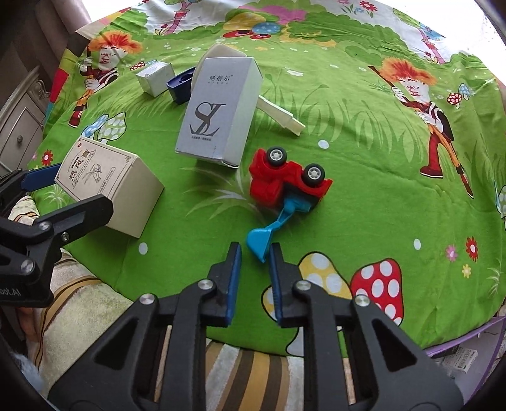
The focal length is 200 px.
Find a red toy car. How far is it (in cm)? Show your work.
Location: (276, 176)
Endpoints: (249, 166), (320, 198)
Size in pixels = √((320 - 249)² + (198 - 166)²) = 78 px
Actual size ≈ 5.0 cm
Distance = focal length × actual size / size in pixels = 200 × 5.0 / 78 = 12.8 cm
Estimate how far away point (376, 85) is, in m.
0.205
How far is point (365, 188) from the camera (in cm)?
14.3
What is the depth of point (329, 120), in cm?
17.2
